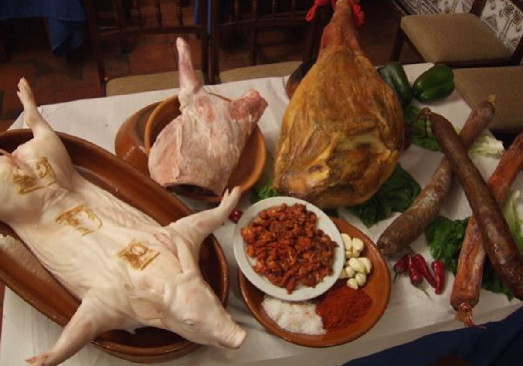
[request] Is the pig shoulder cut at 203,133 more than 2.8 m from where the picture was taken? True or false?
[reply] False.
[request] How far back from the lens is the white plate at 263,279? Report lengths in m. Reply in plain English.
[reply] In this image, the depth of the white plate at 263,279 is roughly 1.27 m.
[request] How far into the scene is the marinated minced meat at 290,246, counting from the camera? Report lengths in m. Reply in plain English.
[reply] The marinated minced meat at 290,246 has a depth from the camera of 1.30 m.
